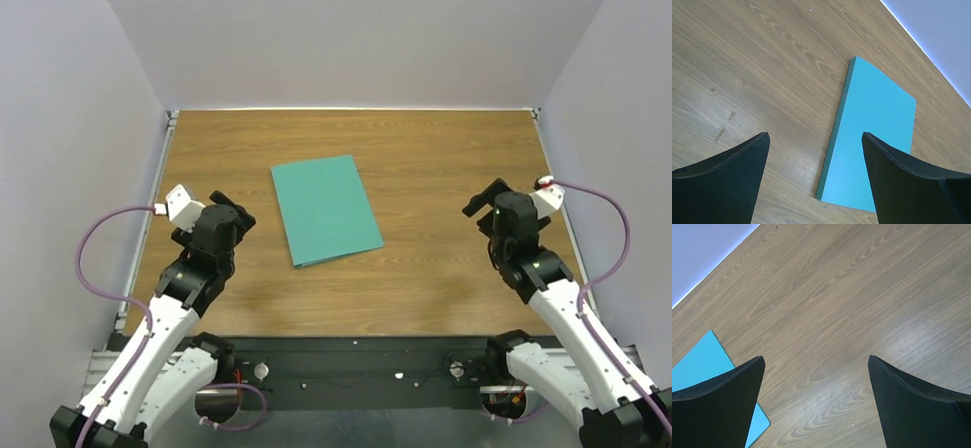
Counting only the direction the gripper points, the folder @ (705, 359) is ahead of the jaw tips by 0.18 meters.
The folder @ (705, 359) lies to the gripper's left.
